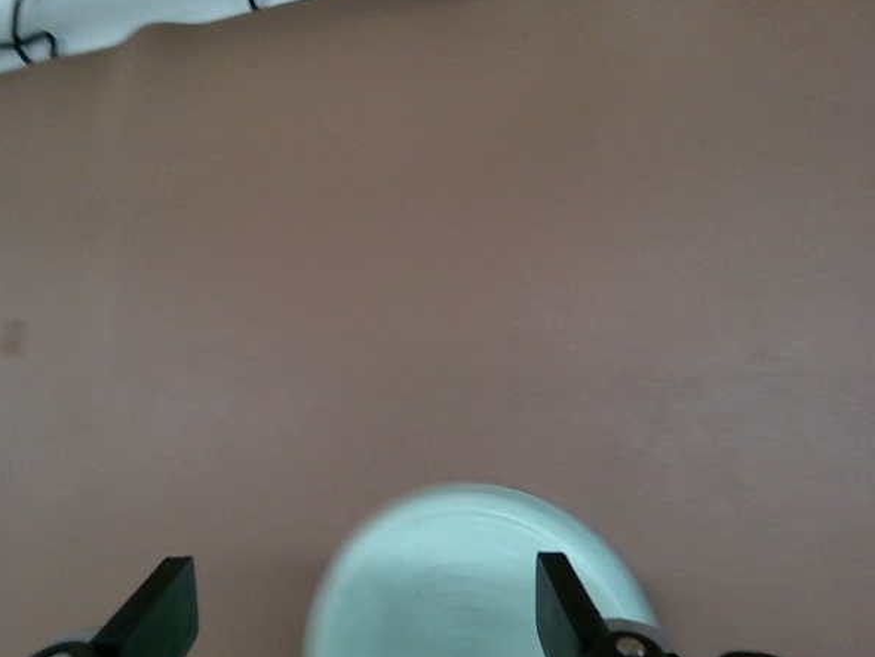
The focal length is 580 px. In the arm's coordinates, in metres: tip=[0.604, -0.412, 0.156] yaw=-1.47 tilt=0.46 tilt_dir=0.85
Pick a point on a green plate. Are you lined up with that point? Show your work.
Green plate: pixel (444, 608)
Spot straight below the gripper: (480, 529)
Error right in the picture ≈ -0.021 m
Error up in the picture ≈ -0.041 m
Picture right, in the arm's axes = (cos(yaw), sin(yaw)) = (cos(-1.47), sin(-1.47)) = (0.101, -0.995)
Picture up, in the arm's axes = (-sin(yaw), cos(yaw)) = (0.995, 0.101)
Move = error right × picture right + error up × picture up = -0.021 × (0.101, -0.995) + (-0.041) × (0.995, 0.101) = (-0.043, 0.017) m
Goal = tip + move = (0.604, -0.412) + (-0.043, 0.017) = (0.561, -0.395) m
Length of the move = √((-0.043)² + 0.017²) = 0.046 m
Lined up (within 0.02 m)? 0.046 ≥ 0.02, so no
